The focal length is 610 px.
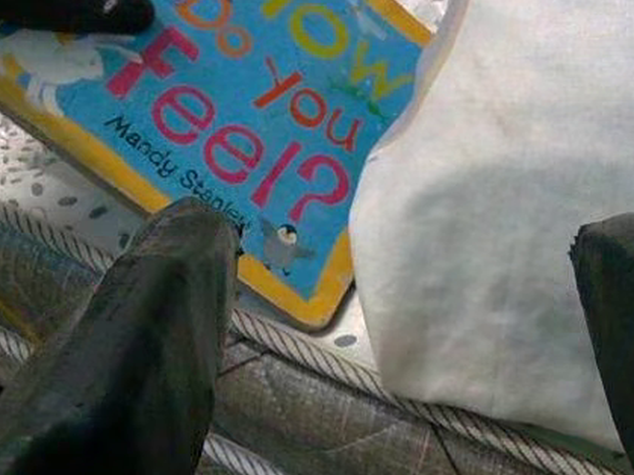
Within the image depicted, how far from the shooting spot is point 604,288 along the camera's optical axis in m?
0.089

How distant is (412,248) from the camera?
0.197 metres

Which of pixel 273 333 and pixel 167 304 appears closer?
pixel 167 304

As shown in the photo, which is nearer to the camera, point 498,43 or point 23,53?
point 498,43

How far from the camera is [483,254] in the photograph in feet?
0.603

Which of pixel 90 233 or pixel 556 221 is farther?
pixel 90 233

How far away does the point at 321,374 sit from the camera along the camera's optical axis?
23.5 centimetres

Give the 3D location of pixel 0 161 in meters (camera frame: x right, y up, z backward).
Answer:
(-0.151, 0.037, -0.305)

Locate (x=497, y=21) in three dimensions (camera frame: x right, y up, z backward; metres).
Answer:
(0.059, 0.071, -0.195)

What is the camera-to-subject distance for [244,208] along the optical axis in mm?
259

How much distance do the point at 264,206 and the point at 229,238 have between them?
164 mm

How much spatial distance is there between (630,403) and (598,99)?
106 mm

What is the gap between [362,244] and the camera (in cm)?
21.5

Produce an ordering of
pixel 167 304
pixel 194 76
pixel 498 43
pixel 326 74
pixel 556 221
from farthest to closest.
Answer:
1. pixel 326 74
2. pixel 194 76
3. pixel 498 43
4. pixel 556 221
5. pixel 167 304

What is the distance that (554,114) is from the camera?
169 millimetres

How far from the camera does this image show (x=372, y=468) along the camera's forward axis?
0.232 metres

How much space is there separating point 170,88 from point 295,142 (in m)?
0.059

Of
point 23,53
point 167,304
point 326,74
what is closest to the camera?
point 167,304

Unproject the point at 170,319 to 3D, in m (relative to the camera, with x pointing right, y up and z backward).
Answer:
(-0.016, -0.009, -0.070)

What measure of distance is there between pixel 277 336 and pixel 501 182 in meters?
0.111

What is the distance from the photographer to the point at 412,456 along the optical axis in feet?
0.723

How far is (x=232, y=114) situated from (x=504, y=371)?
157 millimetres

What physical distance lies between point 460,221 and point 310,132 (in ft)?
0.388
